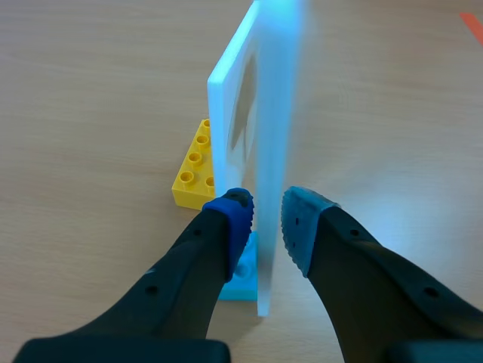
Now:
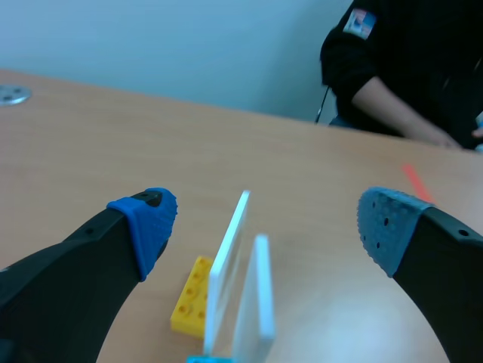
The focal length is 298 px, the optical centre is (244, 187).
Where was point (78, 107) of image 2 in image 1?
out of view
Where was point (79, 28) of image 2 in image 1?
out of view
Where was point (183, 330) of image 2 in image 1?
[191, 204]
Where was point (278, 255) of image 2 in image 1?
[303, 118]
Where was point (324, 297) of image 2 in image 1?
[365, 161]
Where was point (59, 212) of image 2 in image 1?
[23, 88]
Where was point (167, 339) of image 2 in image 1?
[171, 215]
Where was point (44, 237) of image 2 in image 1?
[7, 115]
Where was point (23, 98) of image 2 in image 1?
out of view
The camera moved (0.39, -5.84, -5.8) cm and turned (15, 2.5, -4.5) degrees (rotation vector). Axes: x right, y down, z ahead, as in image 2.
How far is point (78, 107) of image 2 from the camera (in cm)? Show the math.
Same point in image 1: out of view, so can't triangulate
Estimated depth ≈ 47.4 cm
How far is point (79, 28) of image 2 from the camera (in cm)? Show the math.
Same point in image 1: out of view, so can't triangulate
Estimated depth ≈ 72.8 cm
